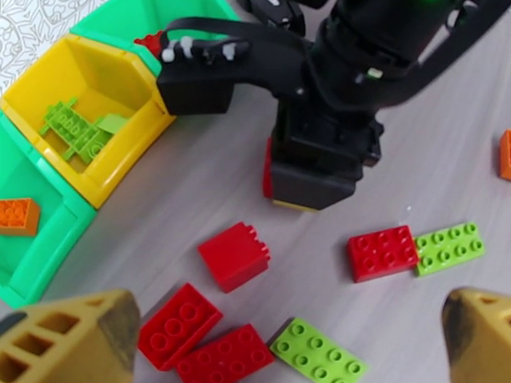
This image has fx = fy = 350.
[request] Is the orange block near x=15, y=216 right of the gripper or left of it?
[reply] Hmm, left.
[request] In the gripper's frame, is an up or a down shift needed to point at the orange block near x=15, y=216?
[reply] You'd move down.
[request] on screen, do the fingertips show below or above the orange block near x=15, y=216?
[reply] In the picture, the fingertips are below the orange block near x=15, y=216.
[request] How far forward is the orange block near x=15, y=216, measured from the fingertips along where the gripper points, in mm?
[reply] That'd be 136 mm.
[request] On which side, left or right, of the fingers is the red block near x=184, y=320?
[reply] From what I can see, left.
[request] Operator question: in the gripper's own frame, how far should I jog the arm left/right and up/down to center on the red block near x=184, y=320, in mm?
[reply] The gripper should go 70 mm to the left and 121 mm down.
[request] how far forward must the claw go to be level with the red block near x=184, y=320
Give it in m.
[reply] Something like 0.075 m.
